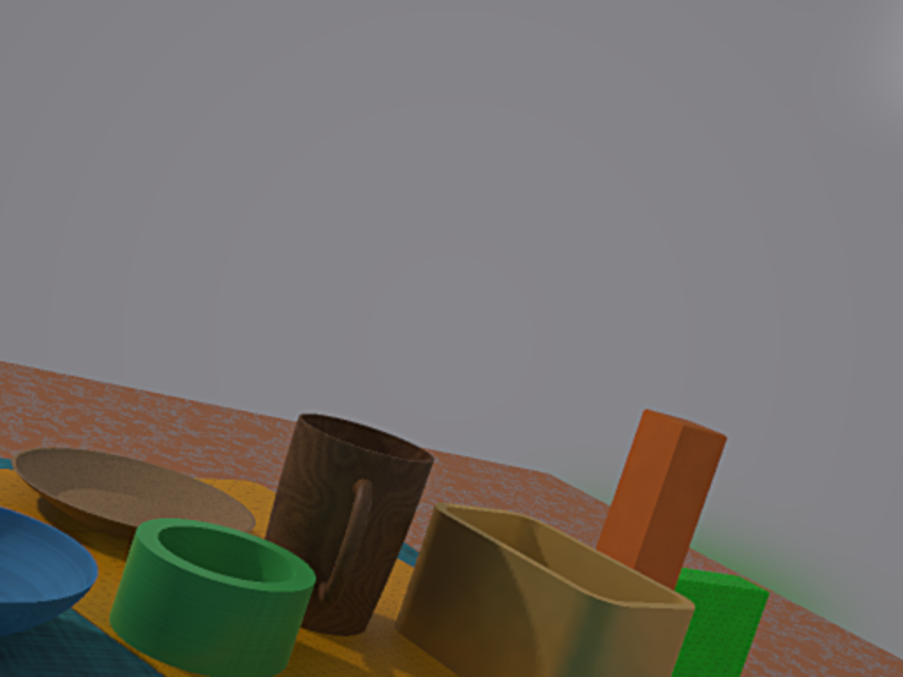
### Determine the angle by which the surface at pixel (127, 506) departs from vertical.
90°

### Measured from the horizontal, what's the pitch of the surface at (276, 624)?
90°

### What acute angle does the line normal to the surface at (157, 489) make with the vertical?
28°

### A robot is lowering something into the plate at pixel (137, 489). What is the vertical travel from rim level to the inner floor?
0.7 inches

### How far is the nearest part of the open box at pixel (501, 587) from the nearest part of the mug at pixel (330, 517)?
0.6 inches

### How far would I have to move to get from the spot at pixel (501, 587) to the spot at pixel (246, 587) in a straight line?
6.8 inches

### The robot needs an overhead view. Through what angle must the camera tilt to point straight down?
87°

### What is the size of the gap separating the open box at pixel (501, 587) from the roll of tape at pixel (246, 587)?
4.1 inches

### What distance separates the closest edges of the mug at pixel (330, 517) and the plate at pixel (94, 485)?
1.2 inches

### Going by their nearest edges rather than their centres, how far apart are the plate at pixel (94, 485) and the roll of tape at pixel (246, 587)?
2.2 inches

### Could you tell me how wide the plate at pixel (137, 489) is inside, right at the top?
6.3 inches

